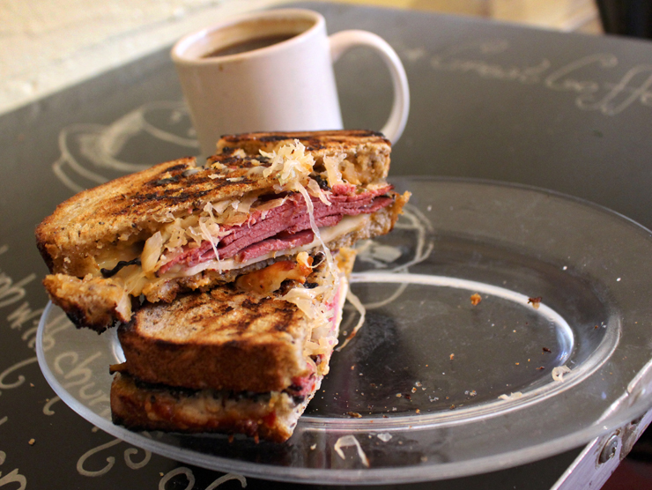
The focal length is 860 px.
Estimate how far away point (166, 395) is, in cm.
30.8
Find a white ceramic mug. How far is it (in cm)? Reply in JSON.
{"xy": [274, 76], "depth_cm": 39.8}
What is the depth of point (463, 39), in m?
0.589
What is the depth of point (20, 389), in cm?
33.8
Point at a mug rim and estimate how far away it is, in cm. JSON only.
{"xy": [239, 19], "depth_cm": 43.7}
